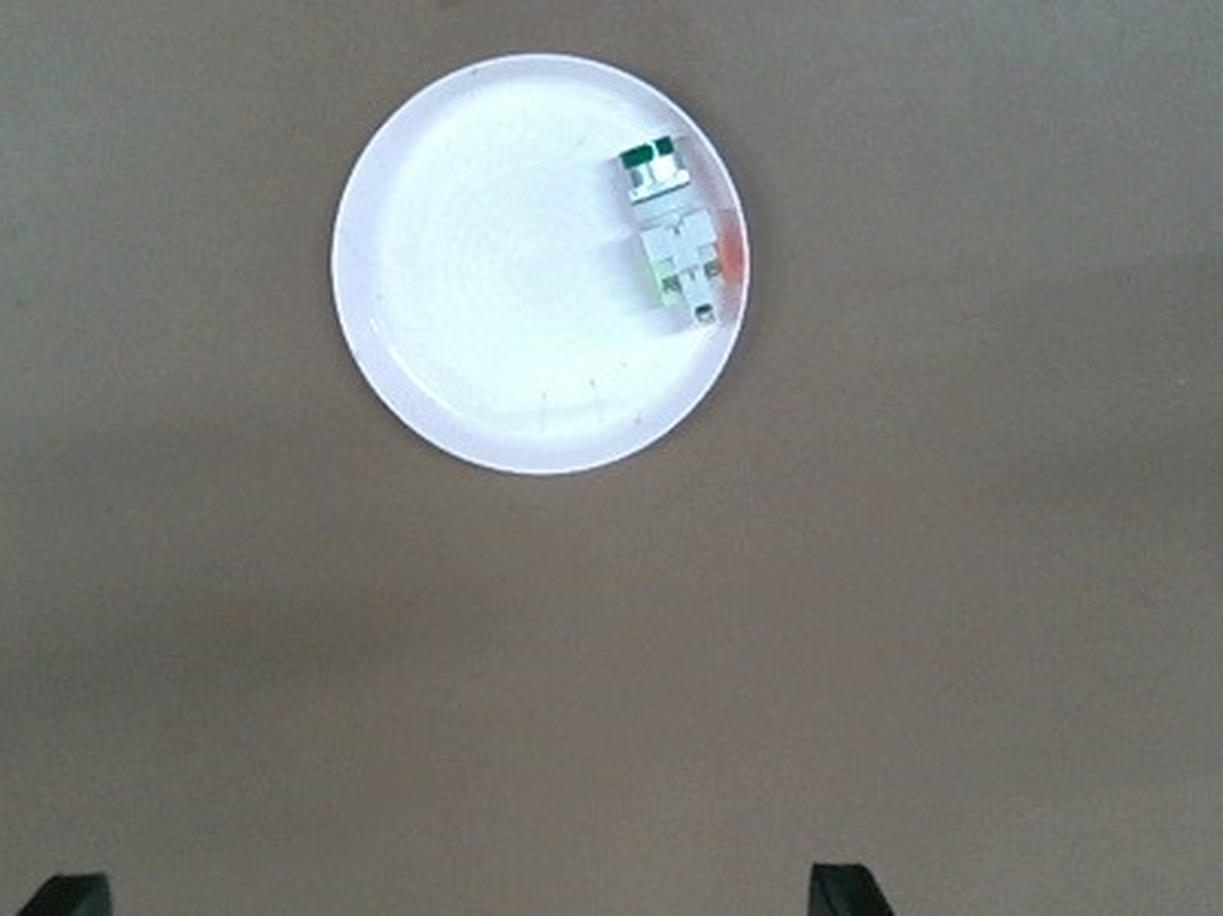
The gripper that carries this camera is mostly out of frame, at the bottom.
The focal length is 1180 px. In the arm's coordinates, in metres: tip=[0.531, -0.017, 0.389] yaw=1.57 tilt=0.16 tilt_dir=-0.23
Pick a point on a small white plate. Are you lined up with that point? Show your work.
Small white plate: at (505, 316)
Where the gripper would land: (551, 377)
Error right in the picture ≈ -0.020 m
Error up in the picture ≈ 0.029 m
Picture right, in the arm's axes = (cos(yaw), sin(yaw)) = (cos(1.57), sin(1.57)) = (0.001, 1.000)
Picture up, in the arm's axes = (-sin(yaw), cos(yaw)) = (-1.000, 0.001)
Move = error right × picture right + error up × picture up = -0.020 × (0.001, 1.000) + 0.029 × (-1.000, 0.001) = (-0.029, -0.020) m
Target = tip + move = (0.531, -0.017) + (-0.029, -0.020) = (0.502, -0.037) m
Distance to move = √((-0.029)² + (-0.020)²) = 0.035 m
Lined up (within 0.02 m)? 0.035 ≥ 0.02, so no
